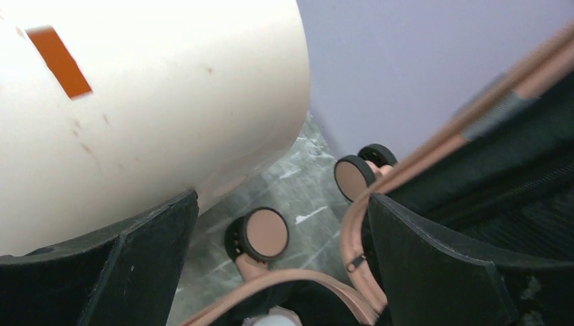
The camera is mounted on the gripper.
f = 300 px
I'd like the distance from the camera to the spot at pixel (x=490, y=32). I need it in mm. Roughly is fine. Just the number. 224
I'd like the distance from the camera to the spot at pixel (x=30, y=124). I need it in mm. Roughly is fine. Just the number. 90
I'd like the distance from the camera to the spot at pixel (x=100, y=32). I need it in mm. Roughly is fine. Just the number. 100
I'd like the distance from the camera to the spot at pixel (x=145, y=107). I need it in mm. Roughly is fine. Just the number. 108
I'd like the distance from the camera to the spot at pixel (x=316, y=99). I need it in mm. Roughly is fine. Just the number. 408
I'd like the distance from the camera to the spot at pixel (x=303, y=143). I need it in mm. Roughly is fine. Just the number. 405
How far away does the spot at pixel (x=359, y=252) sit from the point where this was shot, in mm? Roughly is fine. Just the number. 272
